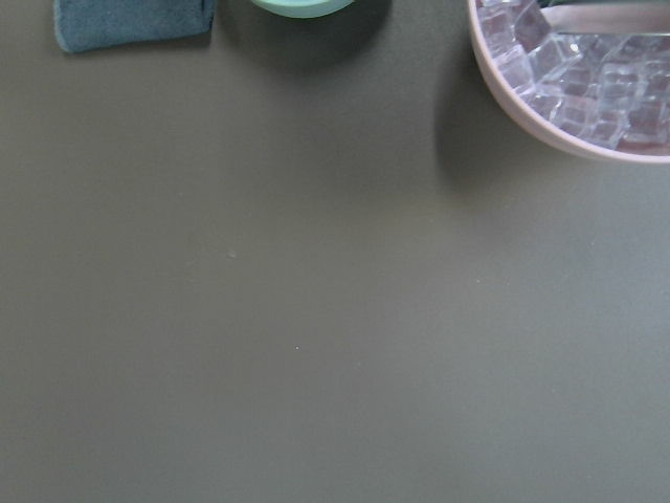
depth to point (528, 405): 0.342 meters
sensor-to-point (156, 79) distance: 0.376 meters
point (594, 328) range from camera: 0.338 meters
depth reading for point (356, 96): 0.359 meters
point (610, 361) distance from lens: 0.337 meters
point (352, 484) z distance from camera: 0.354 meters
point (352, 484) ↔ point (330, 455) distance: 0.026 meters
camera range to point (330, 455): 0.357 meters
